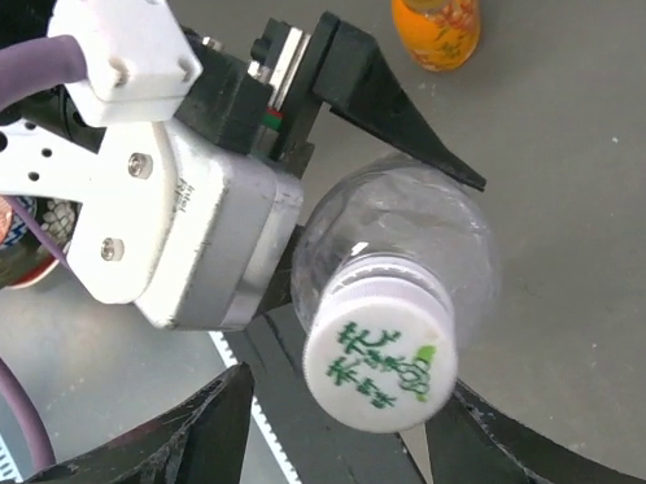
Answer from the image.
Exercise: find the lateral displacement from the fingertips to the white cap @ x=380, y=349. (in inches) 0.4 right
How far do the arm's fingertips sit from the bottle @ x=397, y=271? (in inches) 2.1
